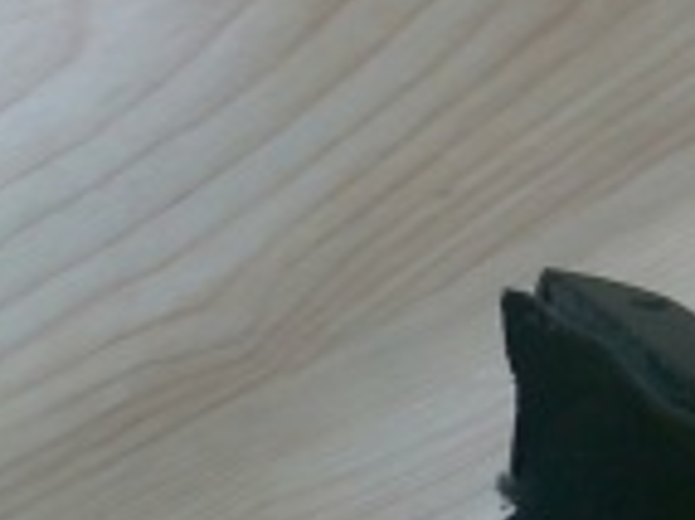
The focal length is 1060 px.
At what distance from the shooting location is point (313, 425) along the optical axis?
192mm

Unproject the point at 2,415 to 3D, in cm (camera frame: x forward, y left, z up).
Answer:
(18.4, 6.3, -2.8)

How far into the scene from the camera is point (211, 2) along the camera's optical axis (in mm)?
207

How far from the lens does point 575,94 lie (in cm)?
21.4

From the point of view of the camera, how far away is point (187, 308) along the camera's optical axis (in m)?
0.193

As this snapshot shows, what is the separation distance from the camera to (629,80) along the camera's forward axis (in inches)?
8.50

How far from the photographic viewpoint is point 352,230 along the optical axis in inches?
7.93

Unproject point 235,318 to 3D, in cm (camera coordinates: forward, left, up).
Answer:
(19.4, 2.1, -1.1)

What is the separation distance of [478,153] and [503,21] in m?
0.026

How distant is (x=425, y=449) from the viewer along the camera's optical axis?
7.65 inches

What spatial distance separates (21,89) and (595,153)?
0.108 m

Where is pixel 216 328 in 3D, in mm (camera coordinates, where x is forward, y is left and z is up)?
(193, 24, -13)

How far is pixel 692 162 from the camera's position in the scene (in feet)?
0.702

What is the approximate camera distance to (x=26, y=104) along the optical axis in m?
0.198
